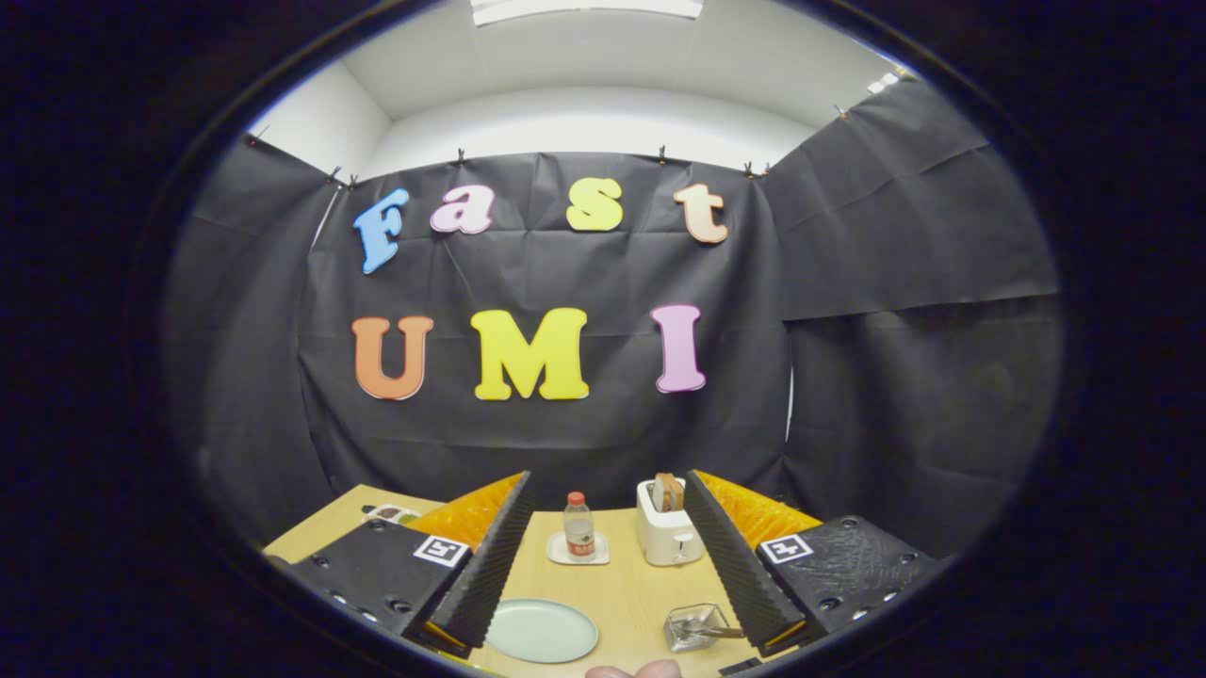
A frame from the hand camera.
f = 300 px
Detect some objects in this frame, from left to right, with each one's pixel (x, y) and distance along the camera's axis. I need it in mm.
1. orange letter: [368, 332], 778 mm
2. blue letter: [383, 217], 826 mm
3. pink letter: [467, 208], 872 mm
4. yellow letter: [553, 348], 873 mm
5. white tray: [557, 550], 518 mm
6. plastic bottle: [578, 519], 465 mm
7. yellow letter: [594, 207], 938 mm
8. white toaster: [670, 538], 428 mm
9. pink letter: [676, 322], 911 mm
10. orange letter: [698, 203], 968 mm

